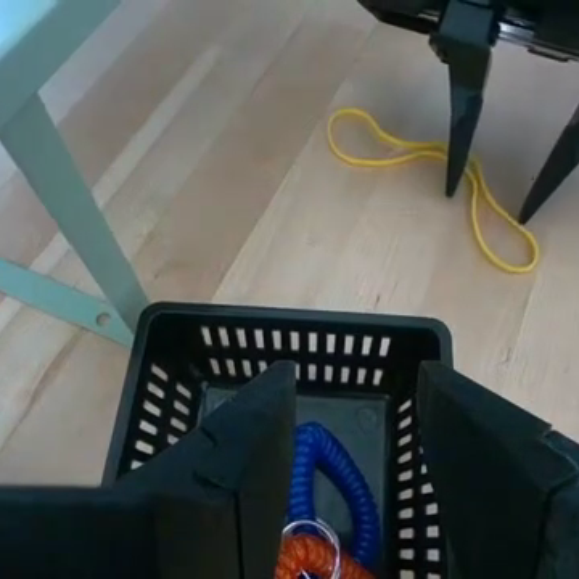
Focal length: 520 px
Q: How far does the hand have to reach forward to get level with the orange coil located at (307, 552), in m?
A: 0.036 m
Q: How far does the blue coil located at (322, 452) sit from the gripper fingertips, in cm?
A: 10.1 cm
